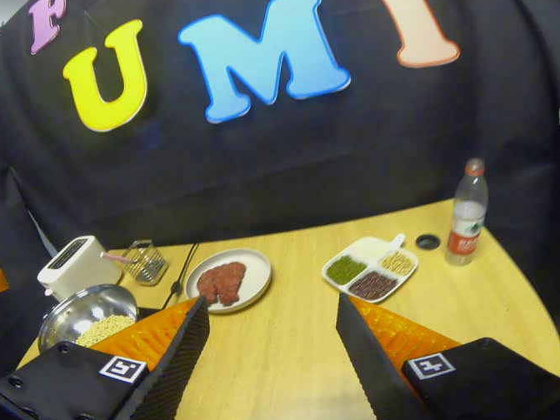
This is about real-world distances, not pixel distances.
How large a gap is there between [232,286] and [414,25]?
80.7cm

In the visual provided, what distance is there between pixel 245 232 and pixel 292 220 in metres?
0.140

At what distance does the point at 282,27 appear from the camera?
0.475m

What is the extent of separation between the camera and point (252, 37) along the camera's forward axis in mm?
490

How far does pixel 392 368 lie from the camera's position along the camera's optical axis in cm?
7.7

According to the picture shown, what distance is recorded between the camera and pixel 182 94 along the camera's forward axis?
0.568 meters

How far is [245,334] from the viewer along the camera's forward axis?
1.430 feet

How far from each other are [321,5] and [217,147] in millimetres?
476

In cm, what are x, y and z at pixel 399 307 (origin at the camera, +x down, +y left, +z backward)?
(19.1, -20.4, -39.9)

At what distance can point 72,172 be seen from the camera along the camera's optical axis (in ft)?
2.202

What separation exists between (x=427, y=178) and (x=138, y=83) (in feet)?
2.646

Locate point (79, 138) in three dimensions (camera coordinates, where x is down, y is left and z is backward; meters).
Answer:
(-0.240, 0.630, -0.640)

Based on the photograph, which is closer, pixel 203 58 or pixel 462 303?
pixel 462 303

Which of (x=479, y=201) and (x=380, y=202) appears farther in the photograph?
(x=380, y=202)

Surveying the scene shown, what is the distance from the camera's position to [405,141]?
0.583m

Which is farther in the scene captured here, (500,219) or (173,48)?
(500,219)

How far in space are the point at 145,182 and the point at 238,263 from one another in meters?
0.383

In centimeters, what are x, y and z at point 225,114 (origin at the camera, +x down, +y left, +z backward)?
(-25.5, 12.9, -58.8)

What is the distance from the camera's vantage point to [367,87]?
53.2 centimetres

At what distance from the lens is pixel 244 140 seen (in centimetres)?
61.9

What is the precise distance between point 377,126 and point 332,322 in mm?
488
